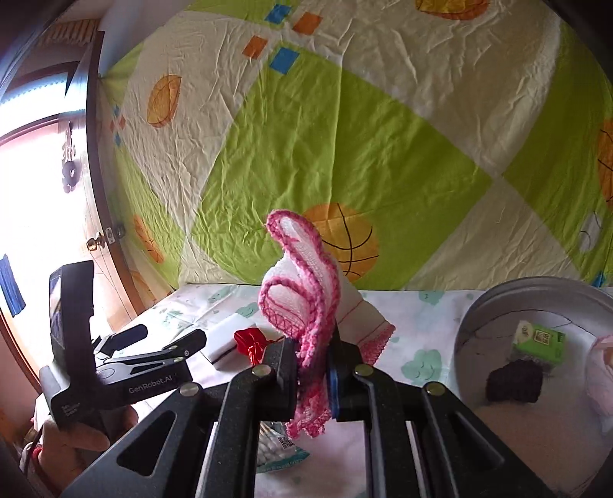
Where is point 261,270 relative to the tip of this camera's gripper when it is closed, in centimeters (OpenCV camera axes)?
(-9.1, -2.4, 30.7)

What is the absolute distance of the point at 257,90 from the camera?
0.904 ft

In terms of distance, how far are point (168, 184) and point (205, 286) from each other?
269mm

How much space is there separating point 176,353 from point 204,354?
13.7 cm

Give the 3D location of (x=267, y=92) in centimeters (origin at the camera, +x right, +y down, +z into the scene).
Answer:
(-6.0, -24.9, 27.2)

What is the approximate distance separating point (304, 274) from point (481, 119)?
29.7 centimetres

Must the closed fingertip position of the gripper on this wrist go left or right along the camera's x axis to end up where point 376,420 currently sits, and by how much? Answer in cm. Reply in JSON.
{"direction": "right", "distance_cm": 1.8}

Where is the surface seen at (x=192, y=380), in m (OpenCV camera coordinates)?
(-0.084, 0.084, 0.139)

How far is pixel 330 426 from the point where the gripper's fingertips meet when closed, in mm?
123

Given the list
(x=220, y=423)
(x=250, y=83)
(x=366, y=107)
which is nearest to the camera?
(x=220, y=423)

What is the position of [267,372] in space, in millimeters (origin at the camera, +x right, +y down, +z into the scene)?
(-15, 39, 77)

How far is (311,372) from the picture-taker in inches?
3.43

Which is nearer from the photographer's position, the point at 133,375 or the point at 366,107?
the point at 133,375

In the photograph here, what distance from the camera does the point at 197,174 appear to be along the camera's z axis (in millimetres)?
384

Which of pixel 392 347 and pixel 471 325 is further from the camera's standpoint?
pixel 392 347

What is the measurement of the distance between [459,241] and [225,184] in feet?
1.256

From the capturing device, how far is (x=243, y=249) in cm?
42.1

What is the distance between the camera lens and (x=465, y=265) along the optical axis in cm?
30.4

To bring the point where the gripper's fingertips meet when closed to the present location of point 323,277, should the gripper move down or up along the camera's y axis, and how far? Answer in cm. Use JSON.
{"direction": "up", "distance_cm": 3.1}

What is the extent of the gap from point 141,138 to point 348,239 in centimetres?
54.8

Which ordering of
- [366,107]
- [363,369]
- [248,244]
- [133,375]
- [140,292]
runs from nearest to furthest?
[363,369] < [133,375] < [366,107] < [248,244] < [140,292]

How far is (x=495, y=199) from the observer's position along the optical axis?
236 millimetres

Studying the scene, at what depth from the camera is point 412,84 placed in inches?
7.96

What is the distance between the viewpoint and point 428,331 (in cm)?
26.1

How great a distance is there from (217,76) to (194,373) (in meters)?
0.468

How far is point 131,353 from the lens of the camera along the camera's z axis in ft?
1.050

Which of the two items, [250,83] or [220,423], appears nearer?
[220,423]
